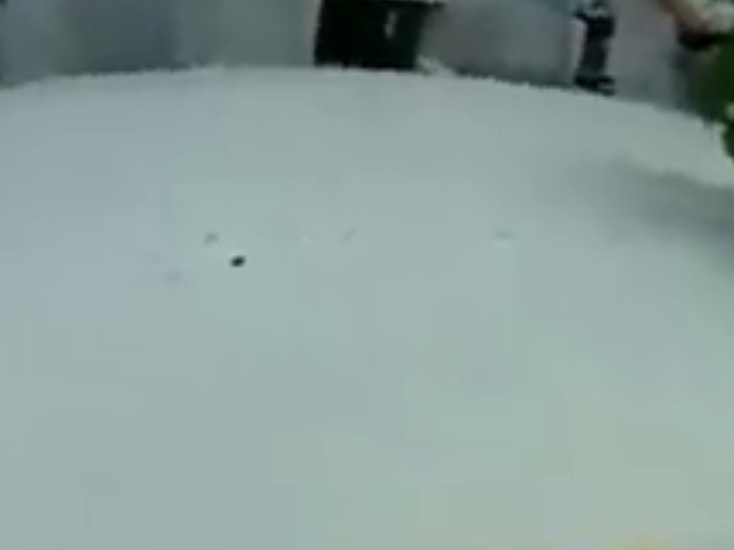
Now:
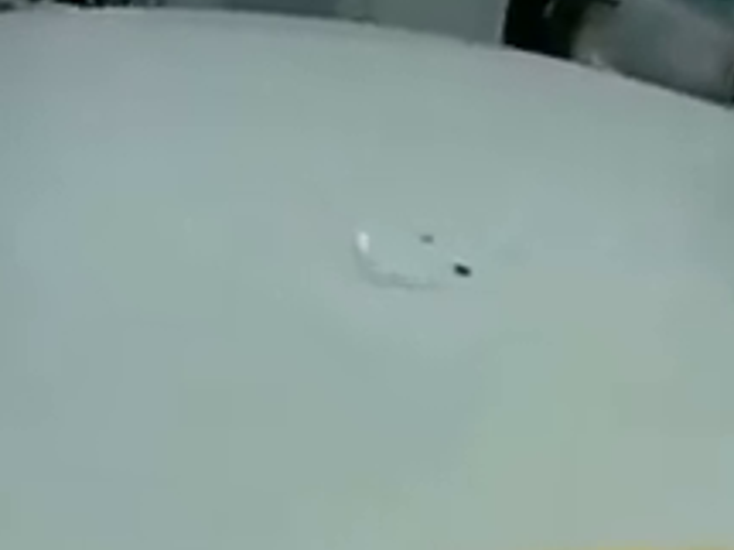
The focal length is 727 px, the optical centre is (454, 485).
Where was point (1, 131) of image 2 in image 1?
out of view
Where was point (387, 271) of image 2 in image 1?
[184, 269]
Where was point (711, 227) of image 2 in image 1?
[498, 187]
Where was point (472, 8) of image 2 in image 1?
[282, 37]
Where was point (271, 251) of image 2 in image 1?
[89, 270]
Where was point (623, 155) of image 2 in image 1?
[417, 142]
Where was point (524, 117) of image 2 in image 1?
[324, 126]
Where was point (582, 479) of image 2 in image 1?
[340, 395]
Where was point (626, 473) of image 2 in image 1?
[383, 385]
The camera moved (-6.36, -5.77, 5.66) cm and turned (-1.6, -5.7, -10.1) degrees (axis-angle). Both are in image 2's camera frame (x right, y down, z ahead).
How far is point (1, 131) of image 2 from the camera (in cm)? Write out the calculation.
Match in image 1: out of view, so can't triangulate
Depth ≈ 39.8 cm
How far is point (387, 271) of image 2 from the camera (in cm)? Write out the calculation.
Match in image 1: (184, 269)
Lens distortion: too large to triangulate
Depth ≈ 36.7 cm
